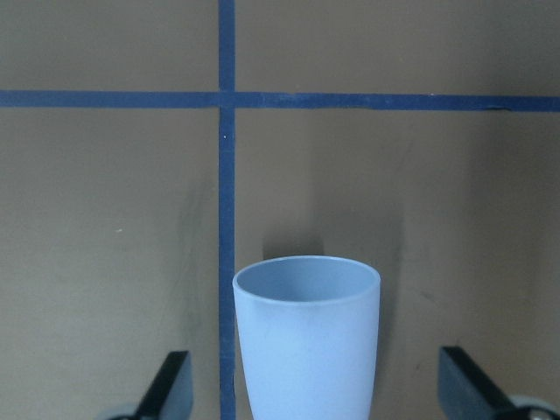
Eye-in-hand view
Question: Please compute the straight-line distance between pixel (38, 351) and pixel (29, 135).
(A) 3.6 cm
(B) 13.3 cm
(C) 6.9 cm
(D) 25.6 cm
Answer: B

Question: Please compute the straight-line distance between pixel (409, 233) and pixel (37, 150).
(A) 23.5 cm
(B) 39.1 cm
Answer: A

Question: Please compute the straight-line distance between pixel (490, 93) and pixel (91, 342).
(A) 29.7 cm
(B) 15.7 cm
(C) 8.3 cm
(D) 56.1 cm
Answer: A

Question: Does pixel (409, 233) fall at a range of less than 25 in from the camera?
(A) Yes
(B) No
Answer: A

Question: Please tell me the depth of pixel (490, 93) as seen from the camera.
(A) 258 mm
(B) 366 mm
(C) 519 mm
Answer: A

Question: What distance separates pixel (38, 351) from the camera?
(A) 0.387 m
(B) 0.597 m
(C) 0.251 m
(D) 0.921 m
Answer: C

